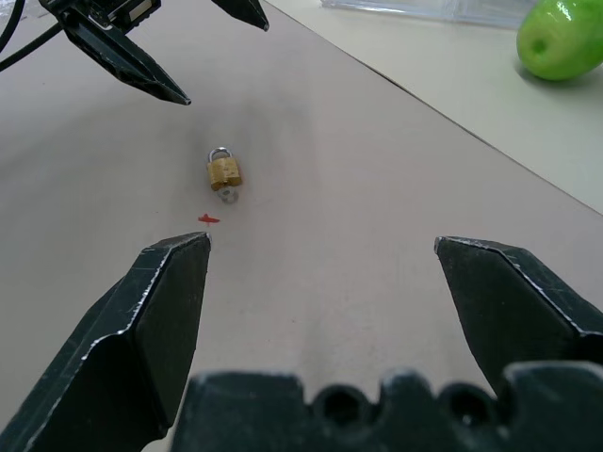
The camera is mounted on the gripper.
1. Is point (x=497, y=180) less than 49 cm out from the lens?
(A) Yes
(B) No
A
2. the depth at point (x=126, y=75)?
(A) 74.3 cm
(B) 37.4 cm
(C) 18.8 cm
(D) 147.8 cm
C
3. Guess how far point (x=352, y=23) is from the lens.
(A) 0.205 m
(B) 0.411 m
B
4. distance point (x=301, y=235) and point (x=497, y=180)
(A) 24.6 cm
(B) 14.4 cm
B
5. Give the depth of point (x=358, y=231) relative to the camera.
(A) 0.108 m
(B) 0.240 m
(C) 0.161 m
B
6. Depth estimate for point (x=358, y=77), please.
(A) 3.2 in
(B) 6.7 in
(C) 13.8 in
C
